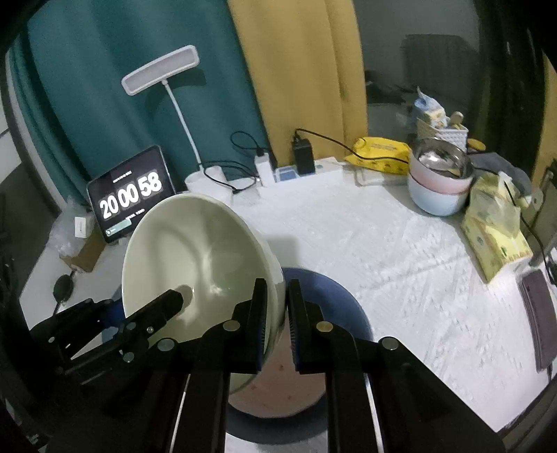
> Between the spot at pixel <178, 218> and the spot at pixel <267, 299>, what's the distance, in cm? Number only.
8.6
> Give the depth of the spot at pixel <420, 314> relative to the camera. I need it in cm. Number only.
20.3
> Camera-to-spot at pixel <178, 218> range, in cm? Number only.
13.9
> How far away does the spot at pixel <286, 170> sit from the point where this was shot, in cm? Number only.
46.7
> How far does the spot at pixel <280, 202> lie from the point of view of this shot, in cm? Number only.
42.6
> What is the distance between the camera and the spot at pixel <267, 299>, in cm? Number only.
9.8
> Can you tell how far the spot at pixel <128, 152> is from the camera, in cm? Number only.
45.5
